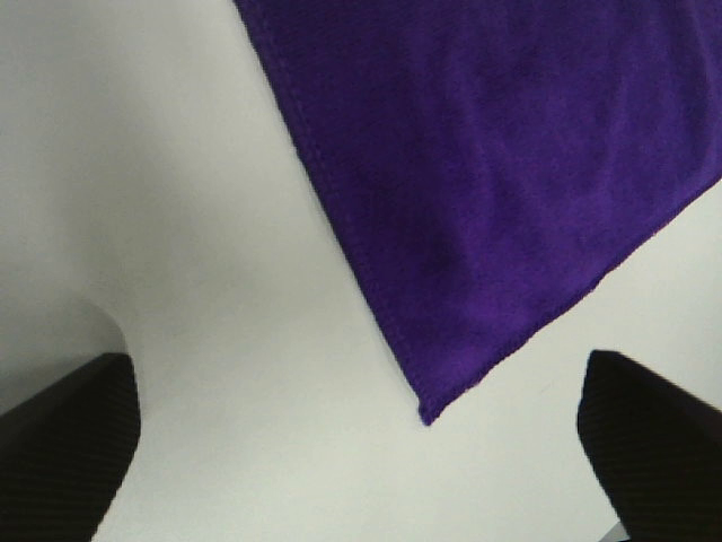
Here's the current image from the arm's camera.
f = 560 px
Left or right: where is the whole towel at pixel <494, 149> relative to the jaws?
right
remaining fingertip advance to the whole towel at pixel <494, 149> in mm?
roughly 68 millimeters
